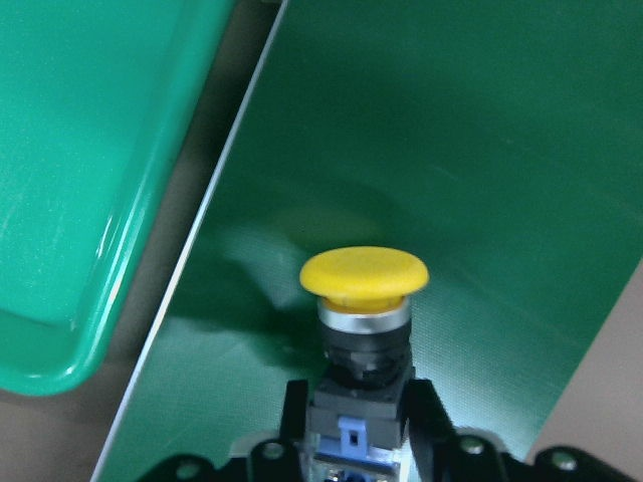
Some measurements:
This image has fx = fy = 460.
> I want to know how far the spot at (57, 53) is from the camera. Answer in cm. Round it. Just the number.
19
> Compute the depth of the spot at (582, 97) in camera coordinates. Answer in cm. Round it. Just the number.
15
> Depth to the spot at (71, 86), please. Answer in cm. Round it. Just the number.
19
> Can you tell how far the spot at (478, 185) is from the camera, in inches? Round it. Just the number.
6
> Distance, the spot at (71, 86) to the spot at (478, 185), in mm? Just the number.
168
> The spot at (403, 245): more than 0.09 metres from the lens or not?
yes
